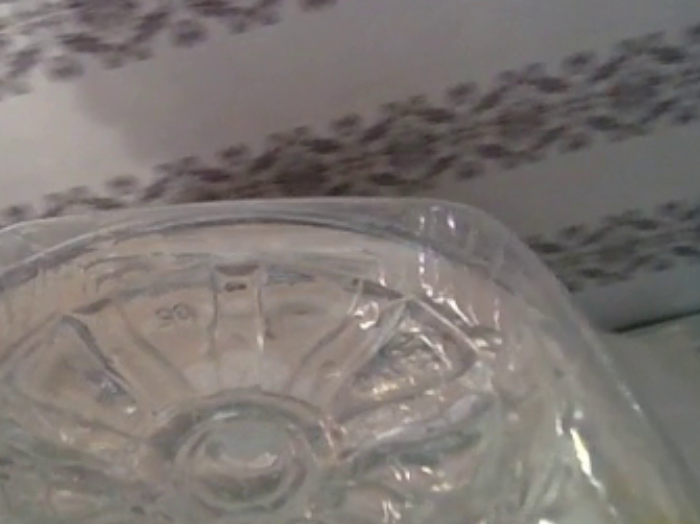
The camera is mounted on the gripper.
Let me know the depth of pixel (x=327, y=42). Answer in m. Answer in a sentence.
The camera is 0.377 meters from pixel (x=327, y=42).
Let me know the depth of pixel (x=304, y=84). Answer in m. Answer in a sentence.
The camera is 0.392 meters from pixel (x=304, y=84).
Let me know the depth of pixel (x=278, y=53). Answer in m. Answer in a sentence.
The camera is 0.375 meters from pixel (x=278, y=53).
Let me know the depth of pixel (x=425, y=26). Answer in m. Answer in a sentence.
The camera is 0.381 meters from pixel (x=425, y=26).
